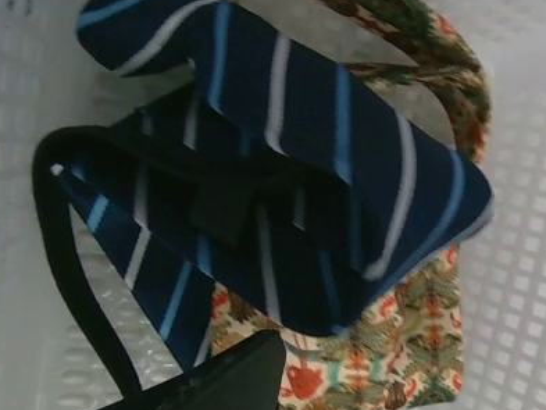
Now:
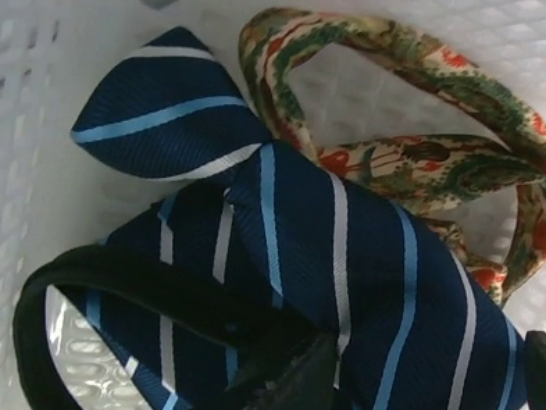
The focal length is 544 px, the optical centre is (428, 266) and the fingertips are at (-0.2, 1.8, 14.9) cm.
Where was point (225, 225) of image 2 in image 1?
[193, 112]
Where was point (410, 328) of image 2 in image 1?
[348, 143]
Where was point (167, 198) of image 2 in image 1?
[148, 103]
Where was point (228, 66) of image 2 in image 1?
out of view
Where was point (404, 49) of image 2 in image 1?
out of view
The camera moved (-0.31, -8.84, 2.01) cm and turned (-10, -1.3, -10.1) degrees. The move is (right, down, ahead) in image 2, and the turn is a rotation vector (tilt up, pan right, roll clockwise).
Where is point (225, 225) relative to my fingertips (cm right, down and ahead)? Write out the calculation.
Same point in image 1: (193, 112)
Lens distortion: small
With the camera's turn undone = (193, 112) rotated by (10, 1.3, 10.1) degrees = (232, -36)
Shift in y = -36 - 225 = -261 px
Pixels from centre = -36 - 266 = -302 px
Depth = (focal length * move down - pixels from centre * move ahead) / shift = (544 * (-8.84) - (-302) * 2.01) / (-261) = (-4808.96 - (-607.02)) / (-261) = -4201.94 / (-261) = 16.1 cm
Right of the camera = (x - centre x) * depth / focal length = (225 - 428) * 16.1 / 544 = -6.0 cm
Down from the camera = (y - centre y) * depth / focal length = (225 - 266) * 16.1 / 544 = -1.2 cm
From the fingertips = (right, down, depth) - fingertips = (-6.0, -1.2, 16.1) - (-0.2, 1.8, 14.9) = (-5.8, -3.0, 1.2) cm
Between the fingers? no
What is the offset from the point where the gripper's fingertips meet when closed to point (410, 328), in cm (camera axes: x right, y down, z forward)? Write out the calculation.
Same point in image 1: (348, 143)
Lens distortion: small
With the camera's turn undone = (348, 143) rotated by (10, 1.3, 10.1) degrees = (389, 27)
Shift in y = 27 - 328 = -301 px
Pixels from centre = 27 - 266 = -239 px
Depth = (focal length * move down - pixels from centre * move ahead) / shift = (544 * (-8.84) - (-239) * 2.01) / (-301) = (-4808.96 - (-480.39)) / (-301) = -4328.57 / (-301) = 14.4 cm
Right of the camera = (x - centre x) * depth / focal length = (410 - 428) * 14.4 / 544 = -0.5 cm
Down from the camera = (y - centre y) * depth / focal length = (328 - 266) * 14.4 / 544 = 1.6 cm
From the fingertips = (right, down, depth) - fingertips = (-0.5, 1.6, 14.4) - (-0.2, 1.8, 14.9) = (-0.3, -0.2, -0.5) cm
Between the fingers? yes
